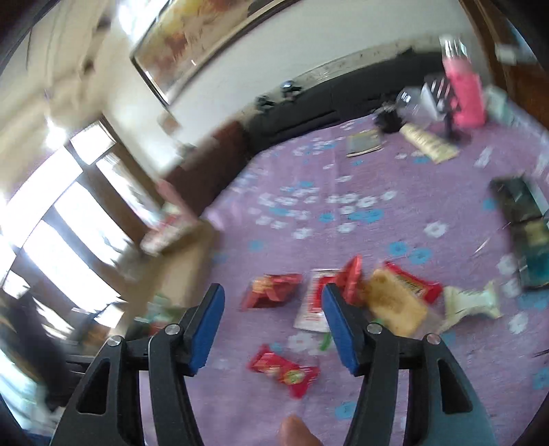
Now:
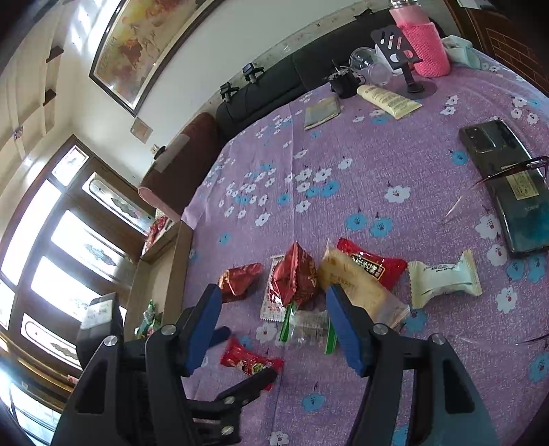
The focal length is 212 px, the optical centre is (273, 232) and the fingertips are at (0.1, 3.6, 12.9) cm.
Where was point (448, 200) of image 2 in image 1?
[477, 240]
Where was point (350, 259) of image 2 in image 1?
[397, 280]
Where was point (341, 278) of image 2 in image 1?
[389, 295]
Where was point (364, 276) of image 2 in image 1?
[410, 295]
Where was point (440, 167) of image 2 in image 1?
[472, 211]
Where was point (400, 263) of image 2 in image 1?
[437, 287]
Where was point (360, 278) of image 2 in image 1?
[407, 297]
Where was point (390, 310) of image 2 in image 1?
[430, 325]
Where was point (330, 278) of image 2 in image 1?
[377, 294]
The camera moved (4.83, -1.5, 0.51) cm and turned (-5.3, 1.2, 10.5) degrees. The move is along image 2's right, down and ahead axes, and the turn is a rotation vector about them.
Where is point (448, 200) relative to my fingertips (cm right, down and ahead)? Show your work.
Match in image 1: (477, 240)
Lens distortion: too large to triangulate
Depth by eye ≈ 13.9 cm
Right of the camera ≈ 15.6 cm
Down from the camera ≈ -2.8 cm
Offset = (right, down, depth) − fingertips = (15.6, -2.8, 13.9) − (0.1, 3.6, 12.9) = (15.5, -6.4, 1.0) cm
Between the fingers? no
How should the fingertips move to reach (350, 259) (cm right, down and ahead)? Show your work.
Match in image 1: (397, 280)
Lens distortion: too large to triangulate
Depth by eye ≈ 15.3 cm
Right of the camera ≈ 5.9 cm
Down from the camera ≈ 2.1 cm
Offset = (right, down, depth) − fingertips = (5.9, 2.1, 15.3) − (0.1, 3.6, 12.9) = (5.8, -1.5, 2.4) cm
Between the fingers? no
